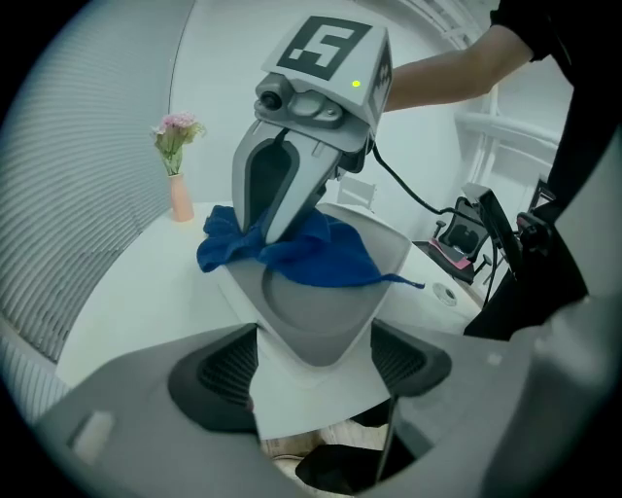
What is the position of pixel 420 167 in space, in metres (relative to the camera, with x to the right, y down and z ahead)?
(1.166, -0.871, 1.248)

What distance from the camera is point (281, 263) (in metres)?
0.124

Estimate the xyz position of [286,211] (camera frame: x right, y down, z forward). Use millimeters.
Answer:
(-22, -32, 121)

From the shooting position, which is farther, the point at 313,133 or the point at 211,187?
the point at 211,187

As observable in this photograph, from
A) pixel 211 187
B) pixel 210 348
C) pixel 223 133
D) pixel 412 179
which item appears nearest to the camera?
pixel 210 348

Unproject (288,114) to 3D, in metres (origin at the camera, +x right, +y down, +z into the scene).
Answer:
(-0.021, -0.120, 0.103)

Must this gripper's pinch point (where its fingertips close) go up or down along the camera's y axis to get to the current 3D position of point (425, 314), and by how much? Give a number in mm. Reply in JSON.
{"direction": "down", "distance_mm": 60}

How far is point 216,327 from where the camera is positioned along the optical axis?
0.153m

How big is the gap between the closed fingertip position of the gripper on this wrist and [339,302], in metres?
0.018

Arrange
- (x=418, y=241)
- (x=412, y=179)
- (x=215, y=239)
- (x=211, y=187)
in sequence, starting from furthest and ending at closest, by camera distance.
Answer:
(x=418, y=241) > (x=412, y=179) > (x=211, y=187) > (x=215, y=239)

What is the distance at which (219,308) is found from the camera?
0.174 meters

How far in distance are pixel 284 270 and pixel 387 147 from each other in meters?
1.467

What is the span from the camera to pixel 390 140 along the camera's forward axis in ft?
3.348

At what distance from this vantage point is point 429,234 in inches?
75.54

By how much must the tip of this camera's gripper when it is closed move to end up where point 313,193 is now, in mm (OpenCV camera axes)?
(-7, -99, 6)

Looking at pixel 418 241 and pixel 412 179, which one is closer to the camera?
pixel 412 179

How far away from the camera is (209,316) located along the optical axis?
0.162 m

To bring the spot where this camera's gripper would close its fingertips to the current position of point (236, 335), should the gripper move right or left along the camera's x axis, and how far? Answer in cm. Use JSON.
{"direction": "left", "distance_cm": 3.8}

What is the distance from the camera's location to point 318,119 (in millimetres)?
97

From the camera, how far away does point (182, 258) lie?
0.232 metres

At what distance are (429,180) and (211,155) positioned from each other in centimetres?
214.6

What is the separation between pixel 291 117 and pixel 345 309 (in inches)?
6.70

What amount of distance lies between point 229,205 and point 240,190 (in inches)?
16.04

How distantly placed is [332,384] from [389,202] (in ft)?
5.266

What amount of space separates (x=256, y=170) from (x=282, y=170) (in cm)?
2.9

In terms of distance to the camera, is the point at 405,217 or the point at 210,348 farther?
the point at 405,217

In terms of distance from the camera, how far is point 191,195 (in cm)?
84.8
